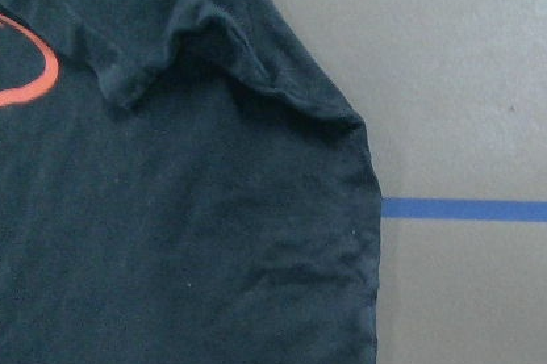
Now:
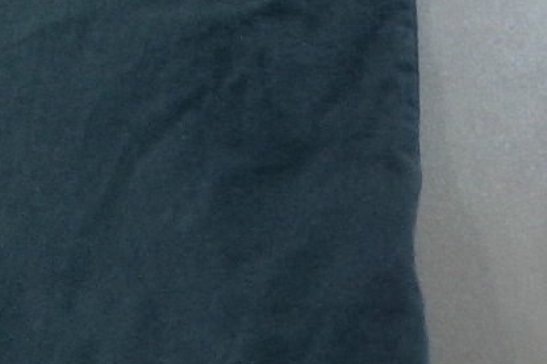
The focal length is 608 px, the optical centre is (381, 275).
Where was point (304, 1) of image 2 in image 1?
out of view
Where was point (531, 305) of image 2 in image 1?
out of view
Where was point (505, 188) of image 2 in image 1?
out of view
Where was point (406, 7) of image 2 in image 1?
out of view
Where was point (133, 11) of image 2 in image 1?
out of view
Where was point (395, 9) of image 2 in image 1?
out of view
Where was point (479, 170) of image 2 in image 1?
out of view
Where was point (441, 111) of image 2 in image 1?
out of view
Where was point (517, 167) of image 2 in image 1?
out of view
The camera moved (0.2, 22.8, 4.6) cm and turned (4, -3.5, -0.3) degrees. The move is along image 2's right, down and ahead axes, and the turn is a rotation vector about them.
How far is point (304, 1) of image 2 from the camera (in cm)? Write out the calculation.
Match in image 1: out of view, so can't triangulate
Depth ≈ 21.1 cm
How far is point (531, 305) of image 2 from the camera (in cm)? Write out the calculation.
Match in image 1: out of view, so can't triangulate
Depth ≈ 17.9 cm
